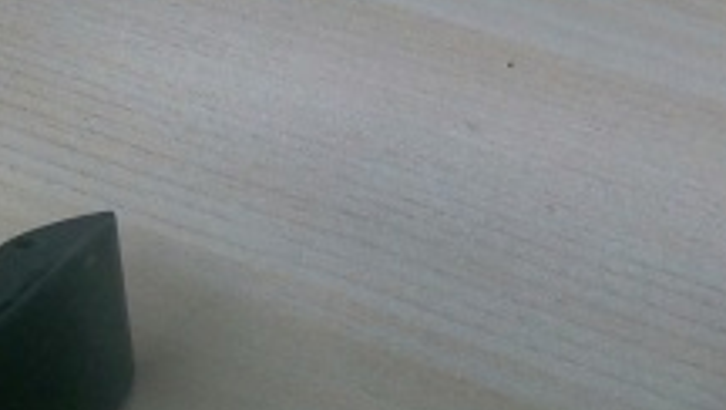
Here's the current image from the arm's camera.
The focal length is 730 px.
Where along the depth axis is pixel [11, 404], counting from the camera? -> 6.5 centimeters.
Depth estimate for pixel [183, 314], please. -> 10.8 centimeters.
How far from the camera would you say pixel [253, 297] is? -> 10.9 centimeters.
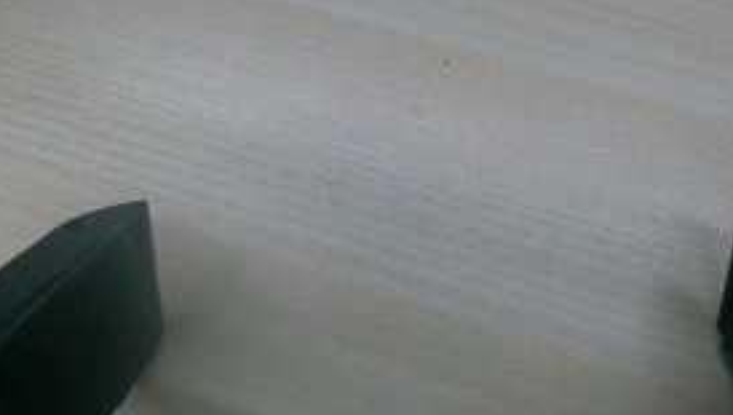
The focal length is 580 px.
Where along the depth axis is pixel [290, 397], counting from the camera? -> 9.9 centimeters.
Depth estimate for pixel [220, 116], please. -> 12.2 centimeters.
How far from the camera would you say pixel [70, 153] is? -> 11.9 centimeters.
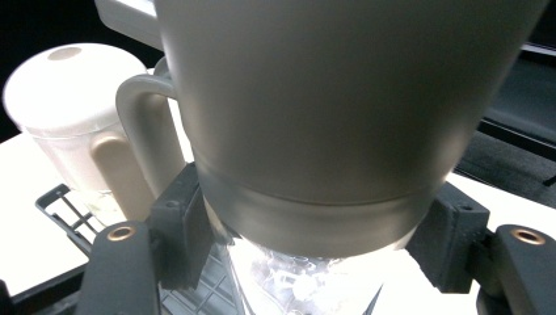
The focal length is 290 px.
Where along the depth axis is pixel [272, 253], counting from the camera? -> 6.5 centimeters.
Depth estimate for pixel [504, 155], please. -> 128.9 centimeters.
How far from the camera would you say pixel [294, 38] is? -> 3.5 centimeters.
